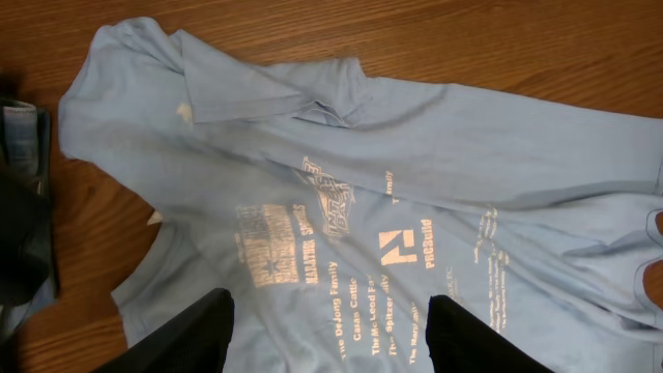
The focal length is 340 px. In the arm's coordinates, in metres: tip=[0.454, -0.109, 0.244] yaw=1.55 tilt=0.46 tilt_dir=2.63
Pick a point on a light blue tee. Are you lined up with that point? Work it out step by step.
Light blue tee: at (357, 193)
Going straight down, the gripper lands at: (275, 206)
Error right in the image ≈ 0.086 m
Error up in the image ≈ 0.013 m
Image right, in the arm's axes = (cos(yaw), sin(yaw)) = (cos(1.55), sin(1.55)) = (0.021, 1.000)
Image up, in the arm's axes = (-sin(yaw), cos(yaw)) = (-1.000, 0.021)
Move = error right × image right + error up × image up = 0.086 × (0.021, 1.000) + 0.013 × (-1.000, 0.021) = (-0.011, 0.086) m
Goal = tip + move = (0.454, -0.109) + (-0.011, 0.086) = (0.443, -0.023) m
Distance to move = √((-0.011)² + 0.086²) = 0.087 m
Lined up (within 0.02 m)? 0.087 ≥ 0.02, so no
